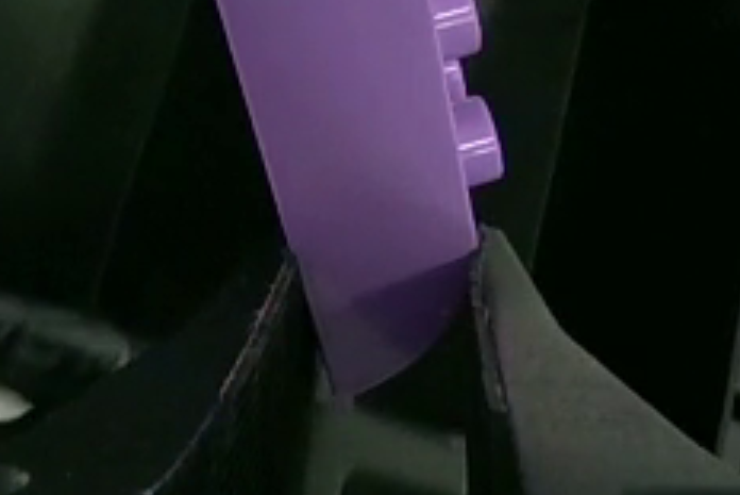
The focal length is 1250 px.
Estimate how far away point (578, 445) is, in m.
0.084
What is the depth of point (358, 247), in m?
0.125
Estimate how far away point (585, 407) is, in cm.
9.0
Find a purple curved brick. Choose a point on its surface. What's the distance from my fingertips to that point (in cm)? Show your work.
Where the fingertips would meet: at (389, 246), depth ≈ 14.9 cm
Purple curved brick: at (333, 75), depth ≈ 11.7 cm
Forward = object depth − fingertip depth = 11.7 − 14.9 = -3.2 cm
Right of the fingertips ≈ -0.4 cm
Down from the fingertips ≈ -2.0 cm
Total distance = √(forward² + right² + down²) = √((-3.2)² + (-0.4)² + (-2.0)²) = 3.8 cm
